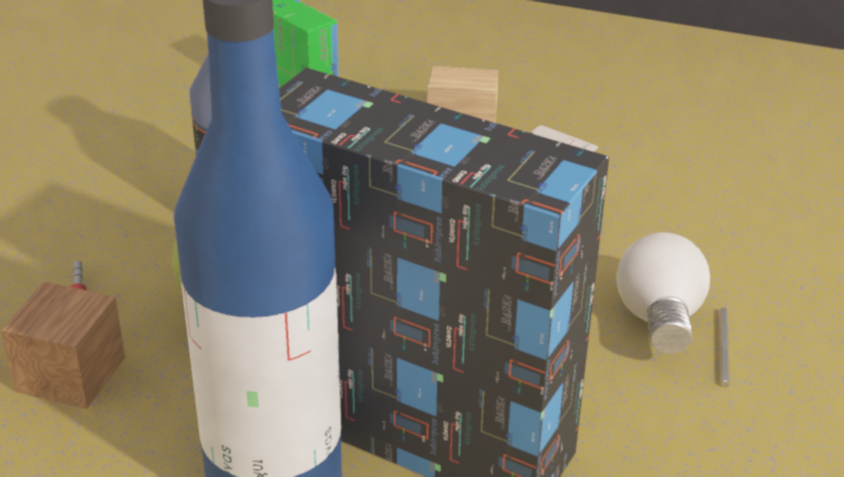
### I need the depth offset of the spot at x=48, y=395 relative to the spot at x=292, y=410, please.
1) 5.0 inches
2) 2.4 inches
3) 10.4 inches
1)

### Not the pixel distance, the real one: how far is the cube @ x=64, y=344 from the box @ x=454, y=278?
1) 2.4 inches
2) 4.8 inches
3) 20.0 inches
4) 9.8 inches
4)

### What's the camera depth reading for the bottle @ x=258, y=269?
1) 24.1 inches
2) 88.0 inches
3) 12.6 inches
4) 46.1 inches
1)

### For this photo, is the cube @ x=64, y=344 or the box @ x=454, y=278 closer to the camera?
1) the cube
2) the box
2)

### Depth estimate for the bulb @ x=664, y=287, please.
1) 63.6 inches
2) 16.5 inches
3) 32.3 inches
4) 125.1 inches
3)

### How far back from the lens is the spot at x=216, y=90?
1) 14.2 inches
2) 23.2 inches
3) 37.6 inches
2)

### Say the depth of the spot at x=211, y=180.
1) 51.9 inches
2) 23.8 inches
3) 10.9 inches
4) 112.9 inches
2)

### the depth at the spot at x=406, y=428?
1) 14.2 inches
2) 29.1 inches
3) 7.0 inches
2)

